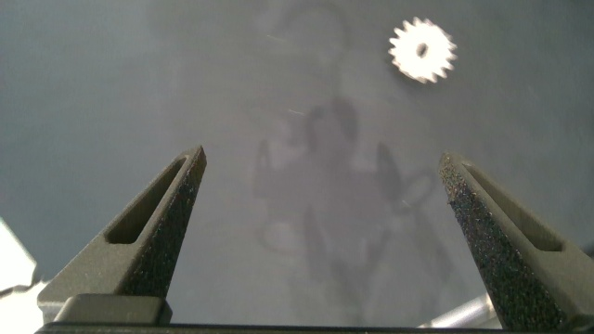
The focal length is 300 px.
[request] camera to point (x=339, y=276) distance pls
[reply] 29.8 centimeters.
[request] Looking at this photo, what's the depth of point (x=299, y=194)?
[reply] 28.4 centimeters.
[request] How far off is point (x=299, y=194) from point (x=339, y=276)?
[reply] 9.3 centimeters.
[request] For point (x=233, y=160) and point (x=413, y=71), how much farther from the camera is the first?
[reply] 4.7 centimeters.
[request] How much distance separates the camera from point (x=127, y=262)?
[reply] 7.1 centimeters.
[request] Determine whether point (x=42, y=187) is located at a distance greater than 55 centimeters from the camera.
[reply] No.
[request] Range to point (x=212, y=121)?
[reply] 27.4 centimeters.
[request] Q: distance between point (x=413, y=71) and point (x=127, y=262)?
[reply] 23.0 centimeters.
